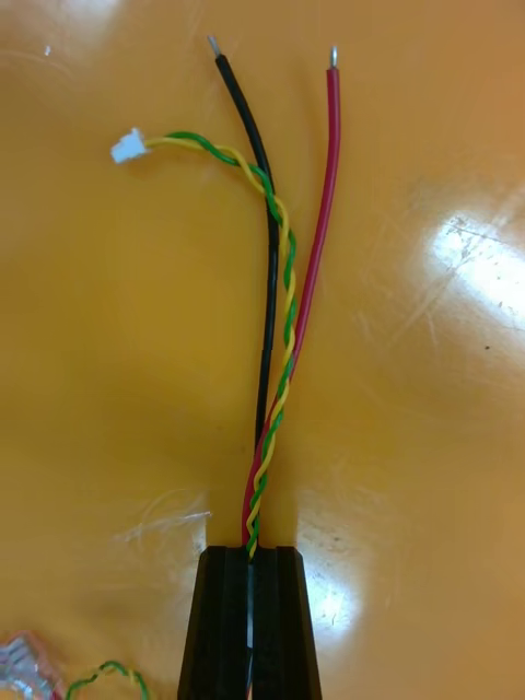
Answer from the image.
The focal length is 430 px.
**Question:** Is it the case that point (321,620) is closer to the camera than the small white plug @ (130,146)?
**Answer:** No

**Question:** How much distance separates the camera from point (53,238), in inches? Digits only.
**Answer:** 3.4

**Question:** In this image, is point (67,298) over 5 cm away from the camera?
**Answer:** Yes

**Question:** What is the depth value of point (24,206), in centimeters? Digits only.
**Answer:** 8.3

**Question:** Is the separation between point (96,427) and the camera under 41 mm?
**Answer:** No

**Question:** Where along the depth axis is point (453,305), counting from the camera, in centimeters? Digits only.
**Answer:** 8.9

